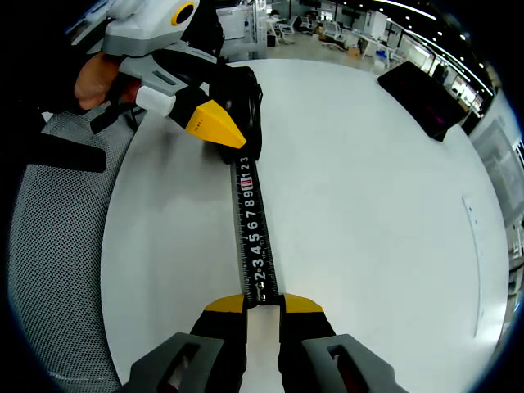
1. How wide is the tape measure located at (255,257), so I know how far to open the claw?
I'd put it at 2.3 centimeters.
